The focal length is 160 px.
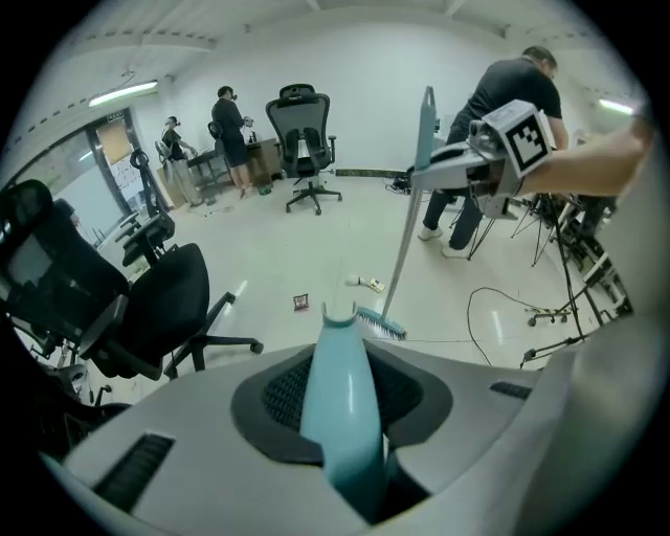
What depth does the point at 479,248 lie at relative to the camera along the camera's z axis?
3.797 ft

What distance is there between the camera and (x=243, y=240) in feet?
4.557

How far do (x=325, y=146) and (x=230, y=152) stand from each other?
1509mm

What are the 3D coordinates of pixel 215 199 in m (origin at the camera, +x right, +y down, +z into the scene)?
(-2.193, -1.172, 2.276)

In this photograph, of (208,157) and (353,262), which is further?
(208,157)

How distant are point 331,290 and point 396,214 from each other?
44.18 inches

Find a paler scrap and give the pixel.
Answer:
(366,282)

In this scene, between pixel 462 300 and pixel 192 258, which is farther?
pixel 462 300

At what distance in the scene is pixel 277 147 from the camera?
1.330 metres

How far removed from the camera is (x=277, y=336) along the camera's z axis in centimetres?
77.6

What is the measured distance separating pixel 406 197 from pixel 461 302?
150.1cm

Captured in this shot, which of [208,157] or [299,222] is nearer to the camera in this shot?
[299,222]

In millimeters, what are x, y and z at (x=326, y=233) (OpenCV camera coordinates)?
(-105, -273, 1364)

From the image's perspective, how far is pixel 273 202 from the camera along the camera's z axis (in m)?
1.926

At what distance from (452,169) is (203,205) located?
11.286ft

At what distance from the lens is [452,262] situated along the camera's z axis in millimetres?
1069

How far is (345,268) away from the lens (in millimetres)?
1083

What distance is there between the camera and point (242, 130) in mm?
1972
